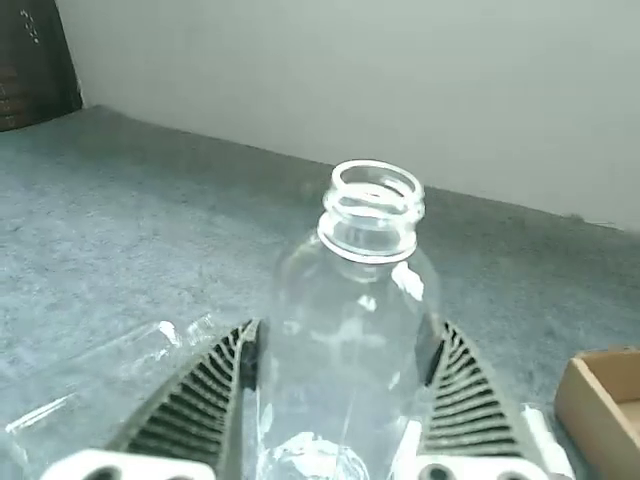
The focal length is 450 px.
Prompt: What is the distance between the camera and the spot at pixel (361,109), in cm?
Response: about 47.7 centimetres

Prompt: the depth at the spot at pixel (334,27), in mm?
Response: about 448 millimetres

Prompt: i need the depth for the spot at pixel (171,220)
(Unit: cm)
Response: about 41.5 centimetres

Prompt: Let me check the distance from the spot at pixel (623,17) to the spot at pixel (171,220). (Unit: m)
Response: about 0.403 metres

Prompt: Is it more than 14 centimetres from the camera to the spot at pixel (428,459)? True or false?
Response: false

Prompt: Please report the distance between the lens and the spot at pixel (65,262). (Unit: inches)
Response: about 14.1 inches

